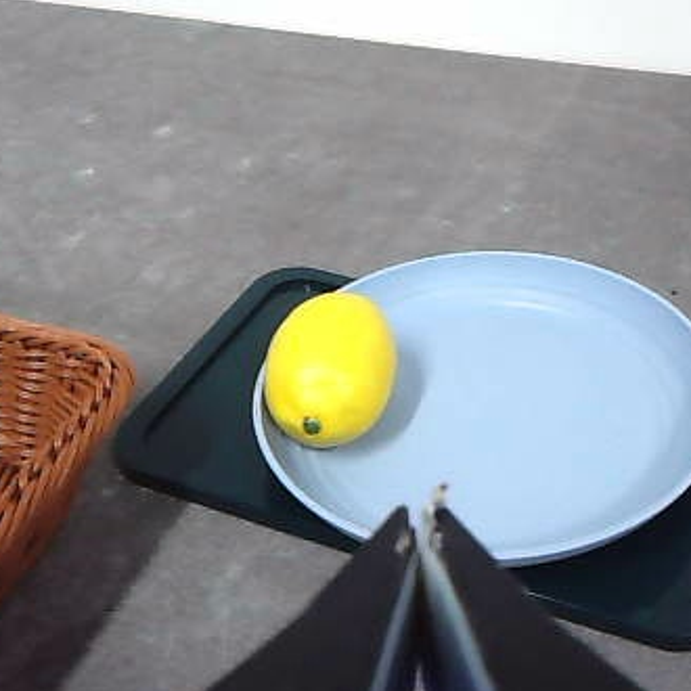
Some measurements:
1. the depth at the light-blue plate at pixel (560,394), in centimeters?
roughly 42.5 cm
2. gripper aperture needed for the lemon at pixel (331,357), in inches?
roughly 2.1 in
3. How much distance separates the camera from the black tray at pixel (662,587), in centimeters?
roughly 35.0 cm
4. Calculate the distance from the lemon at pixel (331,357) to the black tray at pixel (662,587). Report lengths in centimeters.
roughly 15.4 cm
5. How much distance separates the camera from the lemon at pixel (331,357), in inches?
roughly 14.9 in
